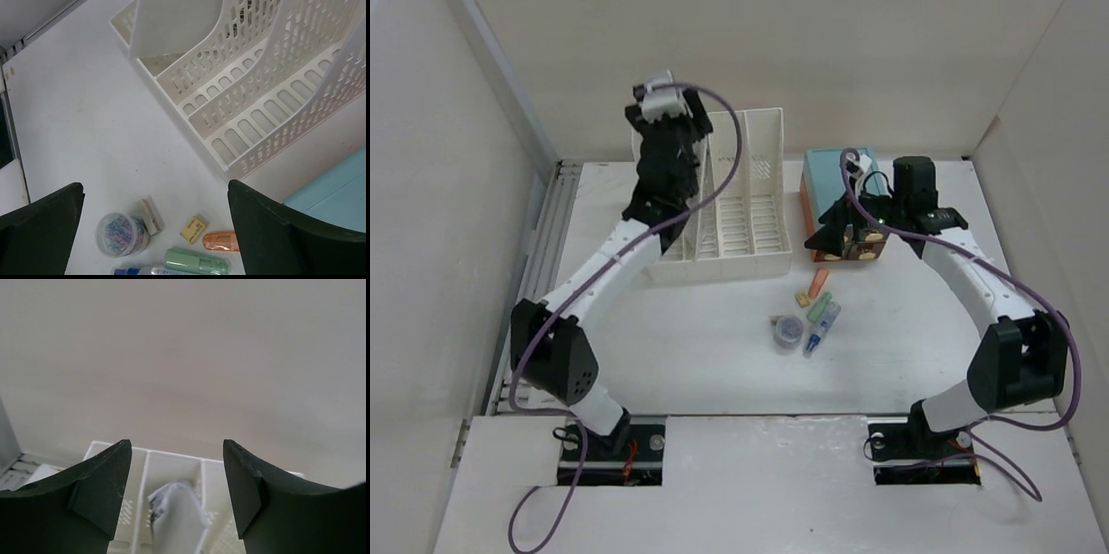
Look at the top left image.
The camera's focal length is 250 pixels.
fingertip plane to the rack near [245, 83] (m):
0.188
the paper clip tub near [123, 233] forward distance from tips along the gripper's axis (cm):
5.5
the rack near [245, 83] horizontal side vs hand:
right
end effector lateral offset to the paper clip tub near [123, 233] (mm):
left by 49
